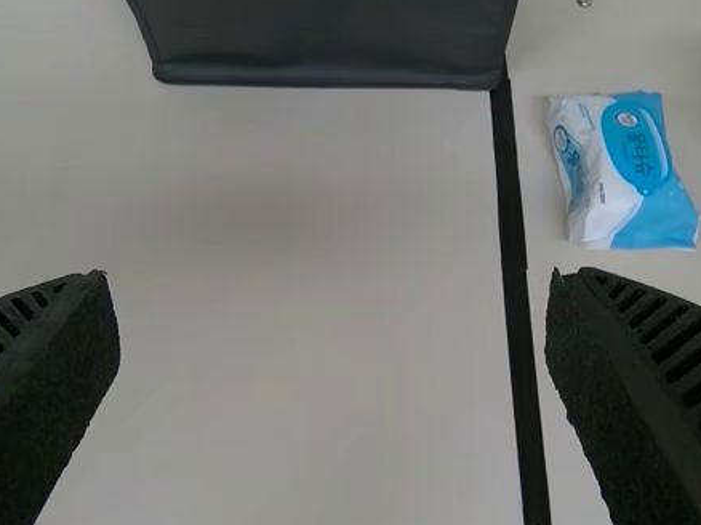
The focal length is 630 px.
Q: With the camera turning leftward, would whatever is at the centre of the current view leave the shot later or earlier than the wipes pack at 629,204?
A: later
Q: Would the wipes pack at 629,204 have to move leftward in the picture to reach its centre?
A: yes
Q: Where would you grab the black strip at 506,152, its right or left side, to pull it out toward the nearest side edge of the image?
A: right
